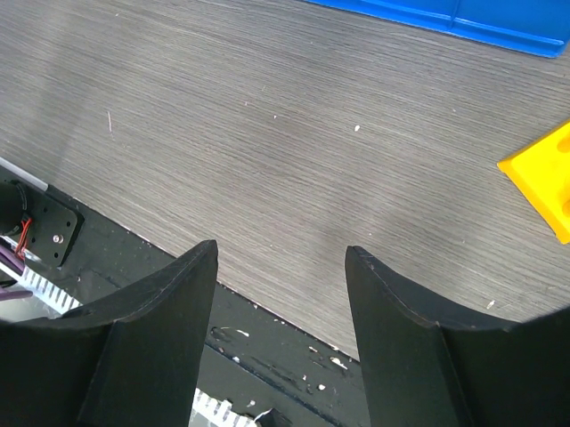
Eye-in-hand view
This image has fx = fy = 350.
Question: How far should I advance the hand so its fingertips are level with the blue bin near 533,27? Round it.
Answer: around 7 in

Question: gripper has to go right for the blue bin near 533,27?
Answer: yes

